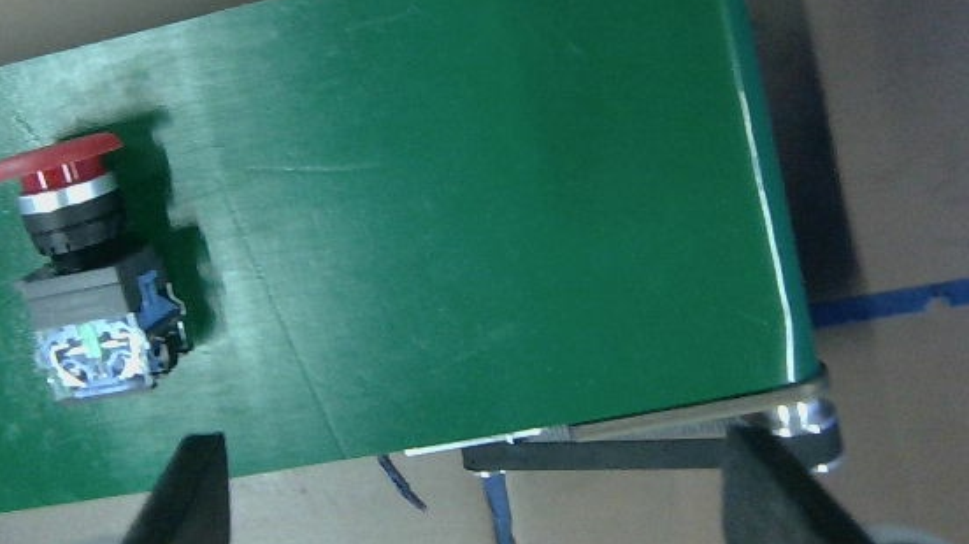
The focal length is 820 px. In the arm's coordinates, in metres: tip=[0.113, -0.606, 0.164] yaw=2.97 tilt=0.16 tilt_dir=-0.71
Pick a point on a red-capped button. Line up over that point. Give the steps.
Red-capped button: pixel (74, 162)
Going straight down, the gripper lands at: (491, 327)
Gap right in the picture ≈ -0.126 m
Gap up in the picture ≈ 0.055 m
Picture right, in the arm's axes = (cos(yaw), sin(yaw)) = (cos(2.97), sin(2.97)) = (-0.985, 0.171)
Picture up, in the arm's axes = (-sin(yaw), cos(yaw)) = (-0.171, -0.985)
Move = gap right · picture right + gap up · picture up = -0.126 · (-0.985, 0.171) + 0.055 · (-0.171, -0.985) = (0.115, -0.076) m
Target = tip + move = (0.113, -0.606) + (0.115, -0.076) = (0.228, -0.682) m
Length of the move = √(0.115² + (-0.076)²) = 0.138 m
Lined up before moving (within 0.02 m)? 0.138 ≥ 0.02, so no
